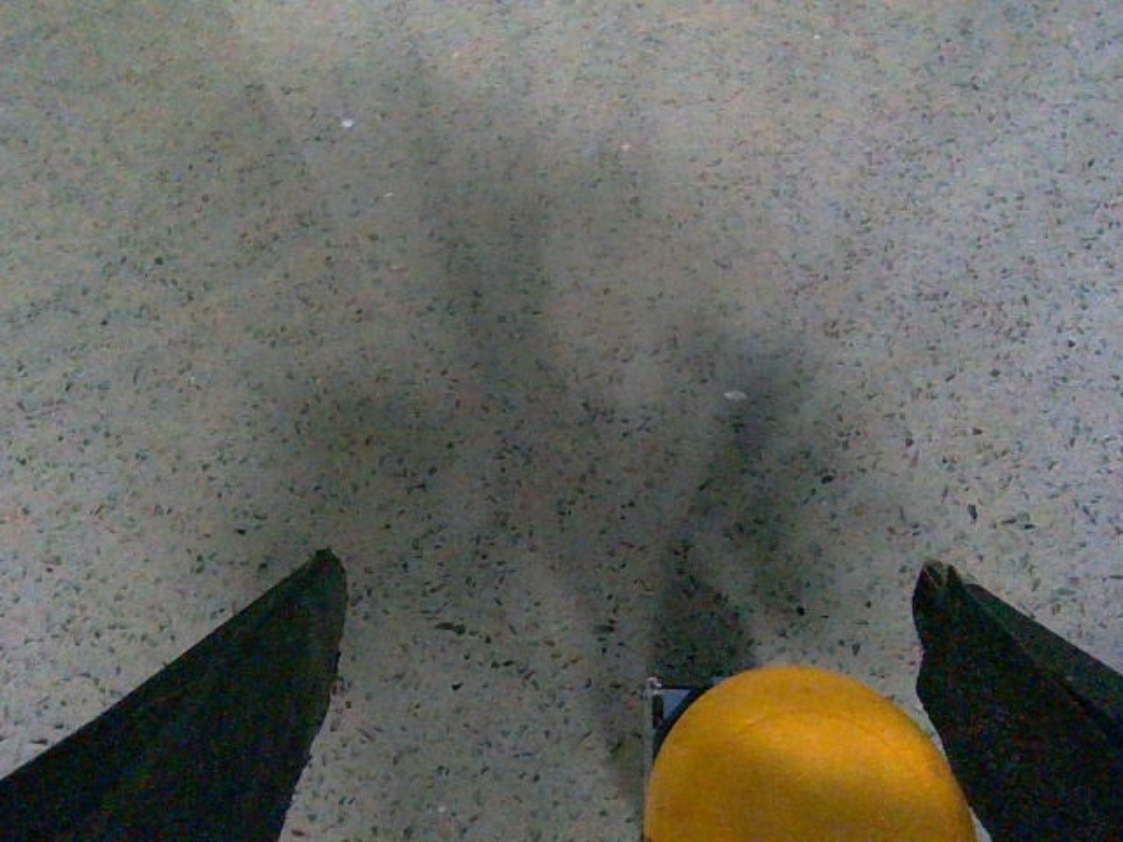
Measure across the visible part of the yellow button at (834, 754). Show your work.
Real span ~ 3.0 cm
Edge pixels: (653, 754), (944, 754)
Span in pixels = 944 - 653 = 291 px
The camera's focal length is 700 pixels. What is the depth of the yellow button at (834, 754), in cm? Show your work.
Depth = focal length * real span / span in pixels = 700 * 3.0 / 291 = 7.2 cm
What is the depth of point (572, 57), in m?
0.238
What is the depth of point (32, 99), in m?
0.246
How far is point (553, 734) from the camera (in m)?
0.140
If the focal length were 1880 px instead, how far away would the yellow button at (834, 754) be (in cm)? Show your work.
Depth = focal length * real span / span in pixels = 1880 * 3.0 / 291 = 19.4 cm
